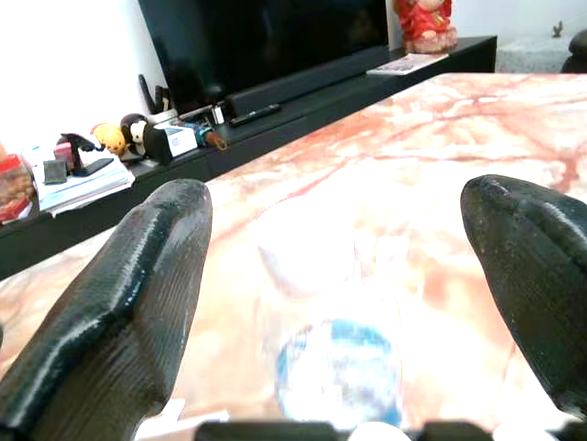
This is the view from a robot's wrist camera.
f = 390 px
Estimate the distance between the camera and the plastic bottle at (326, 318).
11.8 cm.
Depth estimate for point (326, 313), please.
11.8 cm.
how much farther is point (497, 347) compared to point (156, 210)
13.6 cm.
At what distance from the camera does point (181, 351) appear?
7.6 cm.
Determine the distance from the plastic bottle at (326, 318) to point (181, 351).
5.4 cm.
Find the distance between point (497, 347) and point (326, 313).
14.3 cm.
